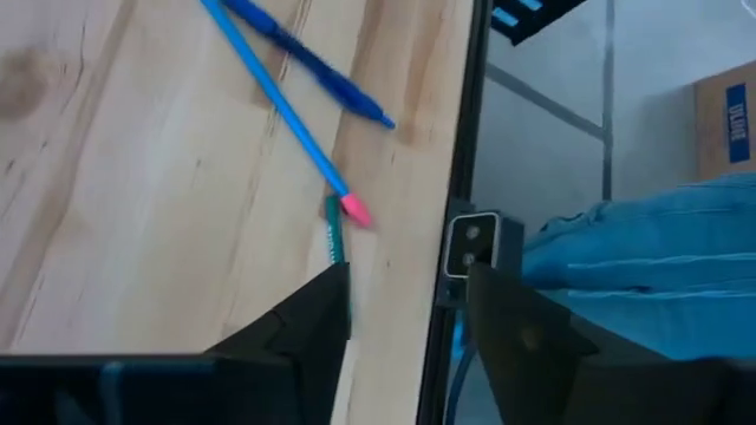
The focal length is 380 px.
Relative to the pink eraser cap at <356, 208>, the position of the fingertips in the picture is lower.
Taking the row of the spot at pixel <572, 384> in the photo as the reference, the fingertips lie above it.
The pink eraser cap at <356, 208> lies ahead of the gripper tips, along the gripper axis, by 134 mm.
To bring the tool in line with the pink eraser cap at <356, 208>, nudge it left.
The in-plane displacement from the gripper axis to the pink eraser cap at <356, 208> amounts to 26 mm to the left and 23 mm down.
